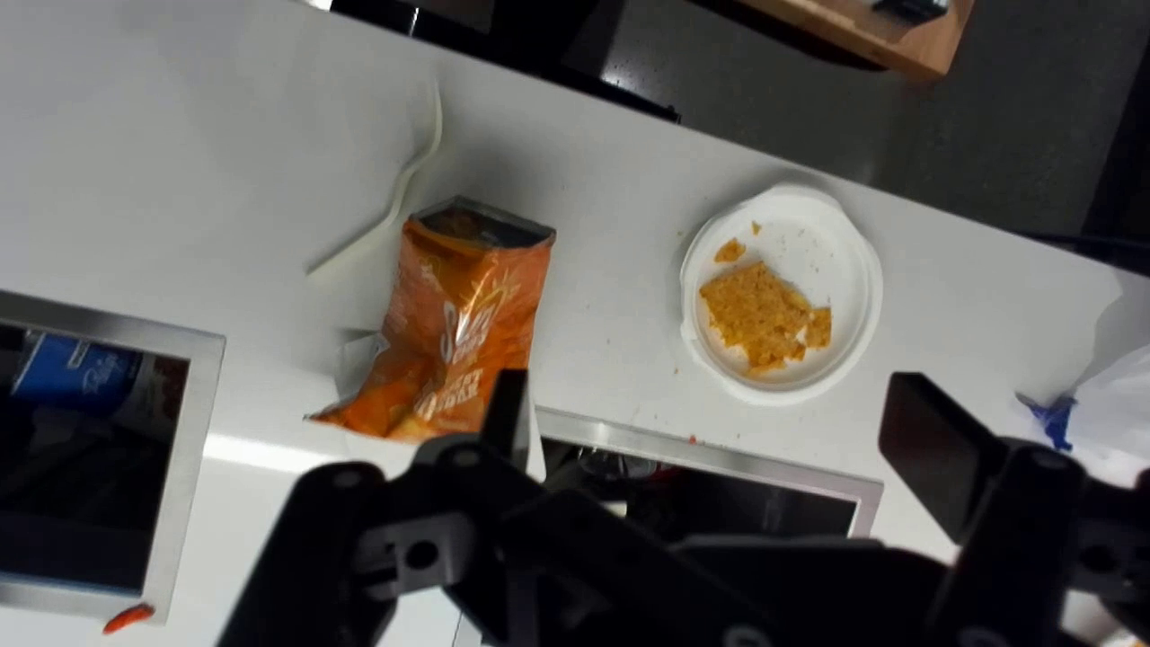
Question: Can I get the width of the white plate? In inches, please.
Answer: 5.7 in.

